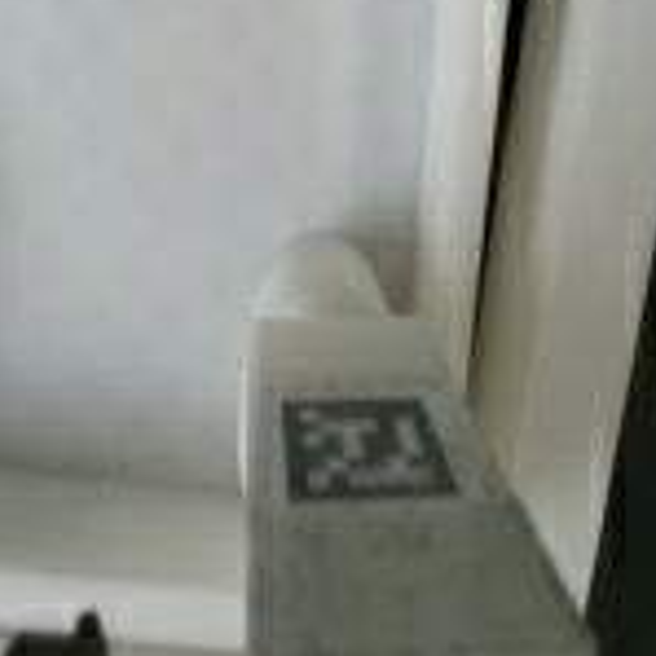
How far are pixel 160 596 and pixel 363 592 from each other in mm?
71

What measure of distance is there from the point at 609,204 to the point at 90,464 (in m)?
0.108

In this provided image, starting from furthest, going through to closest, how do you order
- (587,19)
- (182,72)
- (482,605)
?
(182,72) → (587,19) → (482,605)

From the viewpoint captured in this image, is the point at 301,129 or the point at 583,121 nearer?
the point at 583,121

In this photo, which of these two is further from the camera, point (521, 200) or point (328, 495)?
point (521, 200)

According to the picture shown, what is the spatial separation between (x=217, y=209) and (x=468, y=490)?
0.081 m

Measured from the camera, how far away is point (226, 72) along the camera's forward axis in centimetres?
14.1

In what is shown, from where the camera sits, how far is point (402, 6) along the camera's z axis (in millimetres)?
142

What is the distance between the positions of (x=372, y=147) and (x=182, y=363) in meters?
0.048

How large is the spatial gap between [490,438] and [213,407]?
5.9cm

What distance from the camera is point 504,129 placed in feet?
0.456

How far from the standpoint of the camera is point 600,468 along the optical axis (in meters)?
0.134

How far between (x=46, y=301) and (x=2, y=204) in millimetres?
13

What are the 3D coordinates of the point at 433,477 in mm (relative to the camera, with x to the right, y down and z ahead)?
(12, 10, 81)

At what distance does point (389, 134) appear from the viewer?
14.6 centimetres

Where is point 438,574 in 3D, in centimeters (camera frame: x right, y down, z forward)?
(1.1, 1.4, 6.8)

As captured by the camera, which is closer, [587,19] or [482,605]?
[482,605]

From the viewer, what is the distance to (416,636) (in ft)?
0.205

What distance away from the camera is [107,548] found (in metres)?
0.132

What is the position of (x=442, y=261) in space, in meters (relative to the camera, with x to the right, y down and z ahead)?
(0.022, -0.007, 0.132)

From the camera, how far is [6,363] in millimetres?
144

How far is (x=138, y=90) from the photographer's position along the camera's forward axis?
0.459ft

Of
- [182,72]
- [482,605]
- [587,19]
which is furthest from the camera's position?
[182,72]
